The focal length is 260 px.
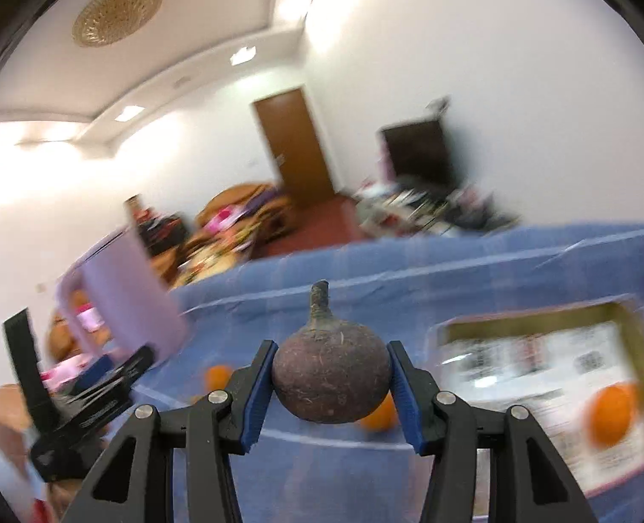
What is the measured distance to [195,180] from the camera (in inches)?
149.38

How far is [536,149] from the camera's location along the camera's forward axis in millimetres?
764

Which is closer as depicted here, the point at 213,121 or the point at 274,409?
the point at 274,409

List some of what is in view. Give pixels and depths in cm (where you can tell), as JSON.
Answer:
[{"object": "dark round fruit", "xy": [331, 375], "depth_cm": 8.6}, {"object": "orange", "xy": [614, 413]}]

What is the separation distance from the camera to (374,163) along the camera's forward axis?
8.619 ft

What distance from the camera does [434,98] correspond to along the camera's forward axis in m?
1.27

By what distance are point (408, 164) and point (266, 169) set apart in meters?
2.89

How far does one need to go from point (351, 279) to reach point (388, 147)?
6.048ft

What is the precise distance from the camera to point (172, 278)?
9.138ft

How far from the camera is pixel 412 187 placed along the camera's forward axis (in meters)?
1.78

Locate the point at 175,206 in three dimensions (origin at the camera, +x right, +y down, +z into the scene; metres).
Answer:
(-2.447, -0.963, 3.834)

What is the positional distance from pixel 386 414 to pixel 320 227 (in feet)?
10.35

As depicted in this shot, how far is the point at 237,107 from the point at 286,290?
170.66 inches

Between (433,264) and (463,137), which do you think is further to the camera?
(463,137)

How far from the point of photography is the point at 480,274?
0.23 meters

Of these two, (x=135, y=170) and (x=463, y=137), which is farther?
(x=135, y=170)

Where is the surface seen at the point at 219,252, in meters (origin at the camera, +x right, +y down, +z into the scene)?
(-0.821, -0.077, 1.981)

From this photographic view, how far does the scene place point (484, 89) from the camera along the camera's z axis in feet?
2.90
